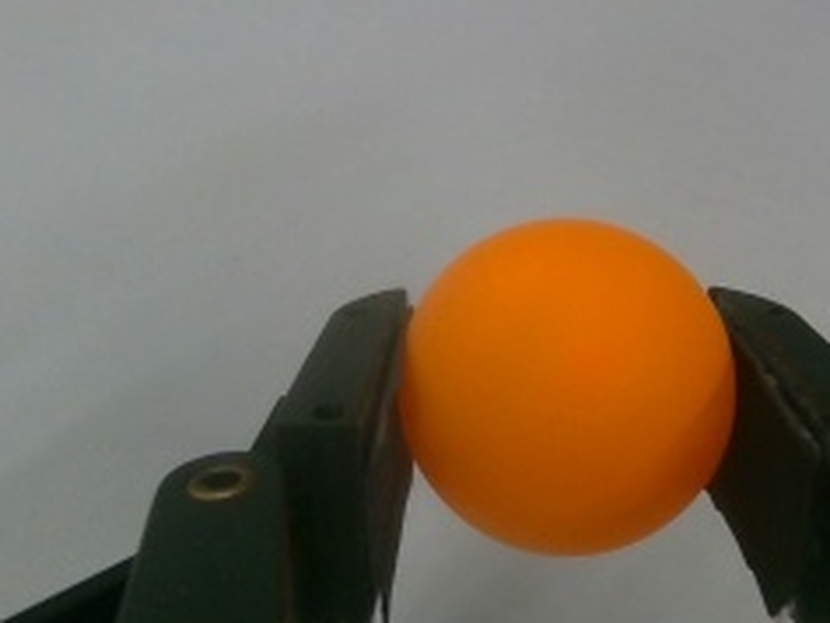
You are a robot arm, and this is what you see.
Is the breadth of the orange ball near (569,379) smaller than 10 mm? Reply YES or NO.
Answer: NO
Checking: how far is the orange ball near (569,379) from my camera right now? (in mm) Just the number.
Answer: 67
